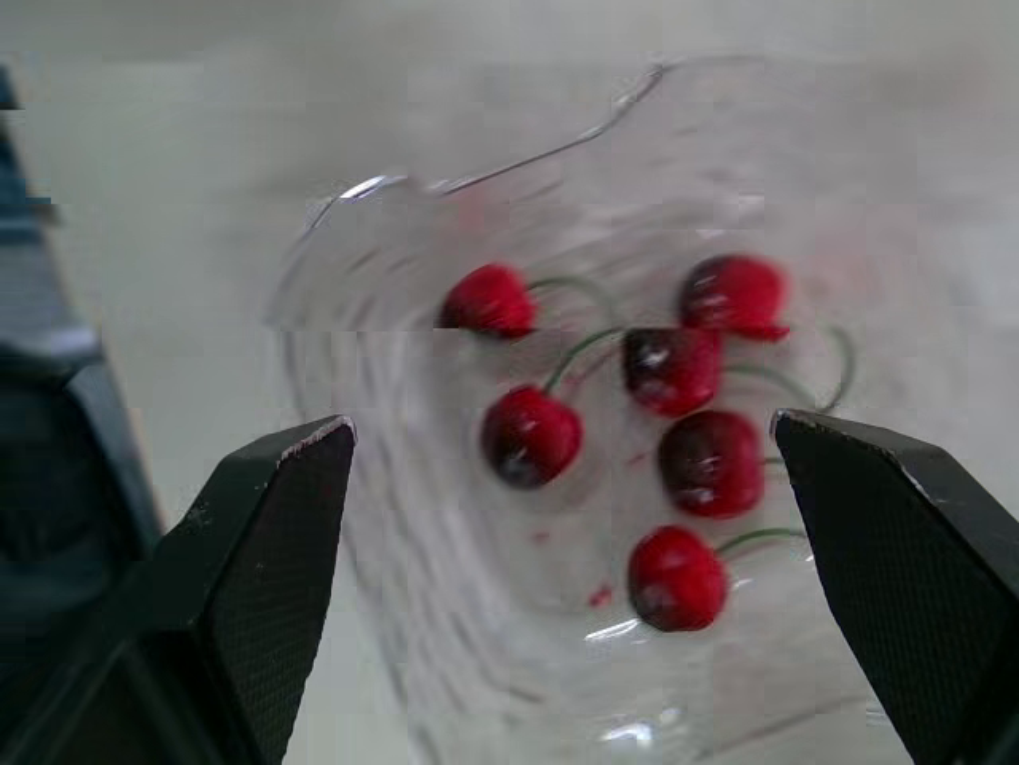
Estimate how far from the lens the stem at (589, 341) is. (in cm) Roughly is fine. Roughly 20 cm from the viewpoint.
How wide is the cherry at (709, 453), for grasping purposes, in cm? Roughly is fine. Approximately 3 cm.
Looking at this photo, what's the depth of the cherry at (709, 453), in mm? The cherry at (709, 453) sits about 185 mm away.
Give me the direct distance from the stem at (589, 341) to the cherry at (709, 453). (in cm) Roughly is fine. The distance is about 5 cm.
